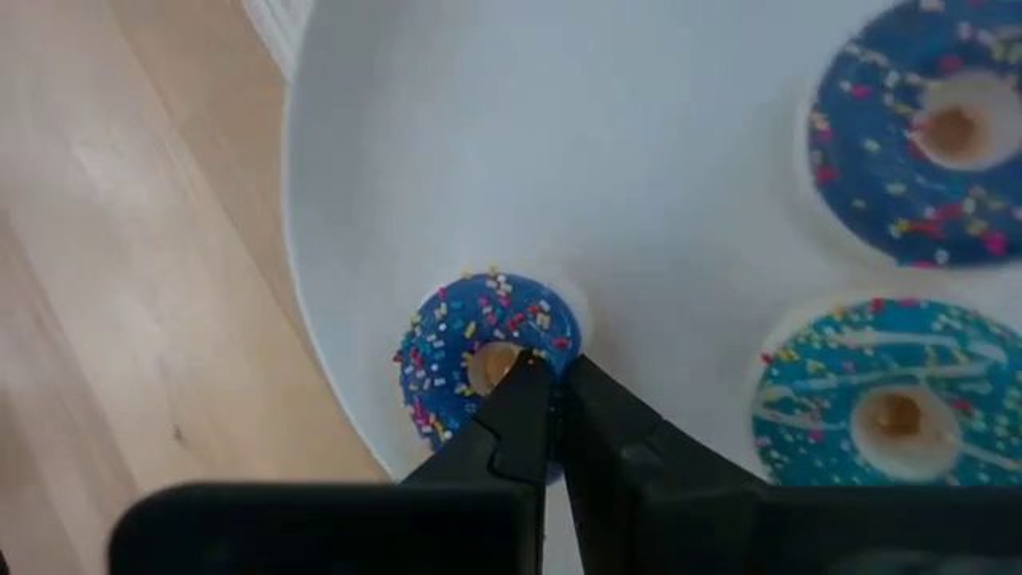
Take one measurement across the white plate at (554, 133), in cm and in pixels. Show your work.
Real size ≈ 12.1 cm
Edges: (288, 238), (815, 238)
Apparent size = 815 - 288 = 527 px
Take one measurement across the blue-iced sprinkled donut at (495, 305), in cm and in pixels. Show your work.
Real size ≈ 3.9 cm
Edges: (402, 391), (557, 296)
Apparent size = √((557 - 402)² + (391 - 296)²) = 182 px
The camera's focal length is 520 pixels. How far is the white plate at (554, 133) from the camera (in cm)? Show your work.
Distance = focal length × real size / apparent size = 520 × 12.1 / 527 = 11.9 cm
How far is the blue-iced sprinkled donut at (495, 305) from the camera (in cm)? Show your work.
Distance = focal length × real size / apparent size = 520 × 3.9 / 182 = 11.1 cm
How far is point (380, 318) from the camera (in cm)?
13.3
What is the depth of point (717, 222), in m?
0.112
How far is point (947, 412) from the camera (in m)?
0.084
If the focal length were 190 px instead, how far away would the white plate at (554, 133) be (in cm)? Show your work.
Distance = focal length × real size / apparent size = 190 × 12.1 / 527 = 4.4 cm
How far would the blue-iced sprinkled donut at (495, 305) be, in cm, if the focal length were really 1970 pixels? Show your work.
Distance = focal length × real size / apparent size = 1970 × 3.9 / 182 = 42.2 cm
